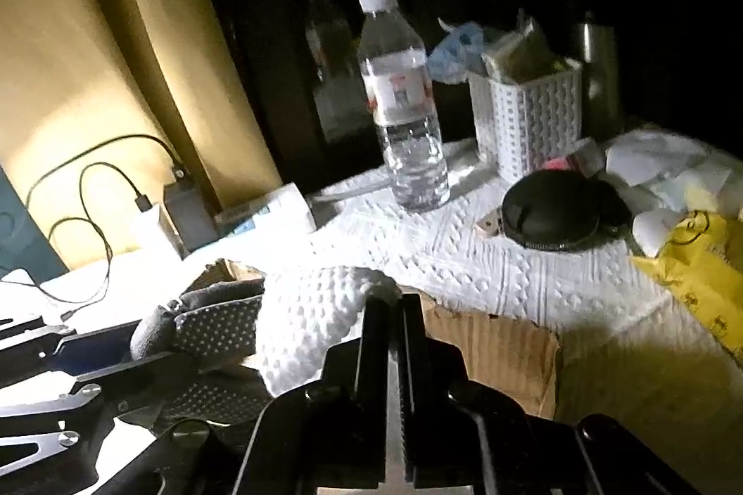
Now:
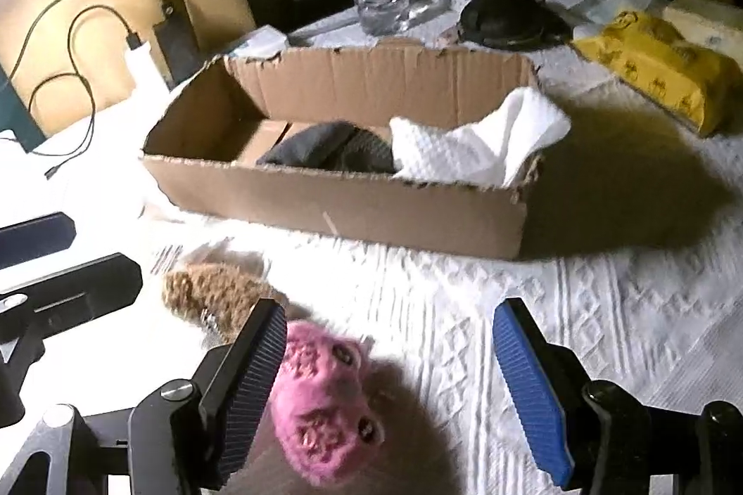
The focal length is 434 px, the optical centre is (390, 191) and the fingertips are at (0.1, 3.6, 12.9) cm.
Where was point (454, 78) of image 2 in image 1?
[469, 340]
